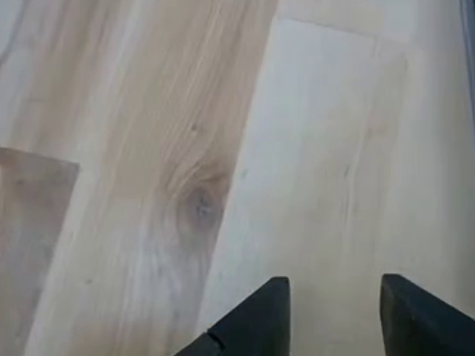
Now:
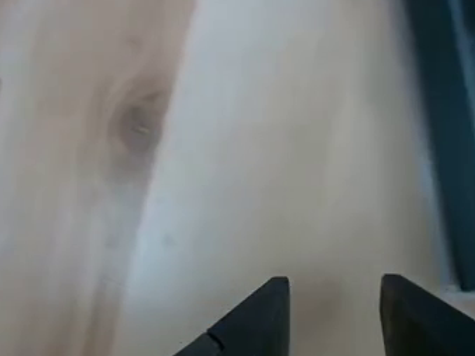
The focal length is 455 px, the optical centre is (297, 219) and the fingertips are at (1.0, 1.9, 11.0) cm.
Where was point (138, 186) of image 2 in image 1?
[202, 264]
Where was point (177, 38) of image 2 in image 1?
[237, 124]
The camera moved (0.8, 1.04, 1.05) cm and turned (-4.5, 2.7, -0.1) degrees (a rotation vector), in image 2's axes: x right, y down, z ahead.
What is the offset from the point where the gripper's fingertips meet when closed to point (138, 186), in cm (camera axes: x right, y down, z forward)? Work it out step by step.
In image 1: (202, 264)
Lens distortion: small
With the camera's turn undone = (202, 264) rotated by (4.5, -2.7, 0.1) degrees = (180, 228)
Shift in x = 180 - 138 = 42 px
Pixels from centre = 180 - 297 = -117 px
Depth = (focal length * move right - pixels from centre * move ahead) / shift = (455 * 0.8 - (-117) * 1.05) / 42 = (364 - (-122.85)) / 42 = 486.85 / 42 = 11.6 cm
Right of the camera = (x - centre x) * depth / focal length = (138 - 297) * 11.6 / 455 = -4.1 cm
Down from the camera = (y - centre y) * depth / focal length = (186 - 219) * 11.6 / 455 = -0.8 cm
From the fingertips = (right, down, depth) - fingertips = (-4.1, -0.8, 11.6) - (1.0, 1.9, 11.0) = (-5.1, -2.7, 0.6) cm
Between the fingers? no
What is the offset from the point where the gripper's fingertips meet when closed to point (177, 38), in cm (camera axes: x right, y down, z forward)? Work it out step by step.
In image 1: (237, 124)
Lens distortion: small
With the camera's turn undone = (237, 124) rotated by (4.5, -2.7, 0.1) degrees = (214, 85)
Shift in y = 85 - 38 = 47 px
Pixels from centre = 85 - 219 = -134 px
Depth = (focal length * move down - pixels from centre * move ahead) / shift = (455 * 1.04 - (-134) * 1.05) / 47 = (473.2 - (-140.7)) / 47 = 613.9 / 47 = 13.1 cm
Right of the camera = (x - centre x) * depth / focal length = (177 - 297) * 13.1 / 455 = -3.5 cm
Down from the camera = (y - centre y) * depth / focal length = (38 - 219) * 13.1 / 455 = -5.2 cm
From the fingertips = (right, down, depth) - fingertips = (-3.5, -5.2, 13.1) - (1.0, 1.9, 11.0) = (-4.5, -7.1, 2.1) cm
Between the fingers? no
